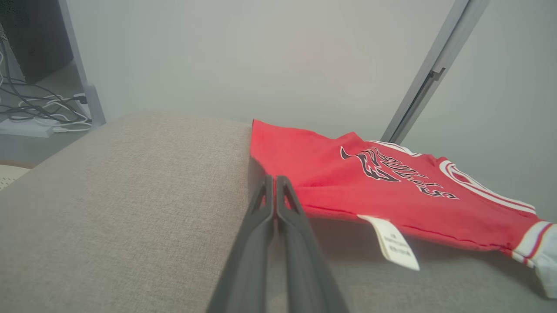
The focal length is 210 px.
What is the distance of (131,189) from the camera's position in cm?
21.6

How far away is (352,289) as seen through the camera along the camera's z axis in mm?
171

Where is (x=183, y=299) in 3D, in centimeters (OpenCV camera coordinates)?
(-6.6, 9.2, 14.7)

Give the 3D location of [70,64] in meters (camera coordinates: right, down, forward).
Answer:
(-1.357, -0.683, 1.325)

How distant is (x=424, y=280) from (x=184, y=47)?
67.9cm

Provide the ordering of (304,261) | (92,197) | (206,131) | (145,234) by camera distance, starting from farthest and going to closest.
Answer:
(206,131) > (92,197) > (145,234) > (304,261)

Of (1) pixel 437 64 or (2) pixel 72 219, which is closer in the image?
(2) pixel 72 219

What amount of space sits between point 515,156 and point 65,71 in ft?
7.248

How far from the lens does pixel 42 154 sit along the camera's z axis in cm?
69.7

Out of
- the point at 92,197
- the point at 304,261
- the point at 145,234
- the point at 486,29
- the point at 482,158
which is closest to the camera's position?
the point at 304,261

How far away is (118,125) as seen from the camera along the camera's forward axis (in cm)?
32.2

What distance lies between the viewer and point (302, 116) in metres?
0.643

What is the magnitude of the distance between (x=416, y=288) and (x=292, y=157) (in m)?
0.178

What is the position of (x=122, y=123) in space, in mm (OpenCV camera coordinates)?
(-244, -71, 331)

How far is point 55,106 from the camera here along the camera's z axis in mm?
892

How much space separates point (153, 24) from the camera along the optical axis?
1.740 ft

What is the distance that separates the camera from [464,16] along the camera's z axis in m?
0.457

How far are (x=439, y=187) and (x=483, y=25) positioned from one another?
46.1cm

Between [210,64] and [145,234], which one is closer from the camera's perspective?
[145,234]

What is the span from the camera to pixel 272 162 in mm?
253

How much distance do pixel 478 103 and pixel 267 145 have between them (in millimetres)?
639

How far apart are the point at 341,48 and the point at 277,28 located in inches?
6.48

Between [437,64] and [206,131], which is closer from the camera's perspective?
[206,131]
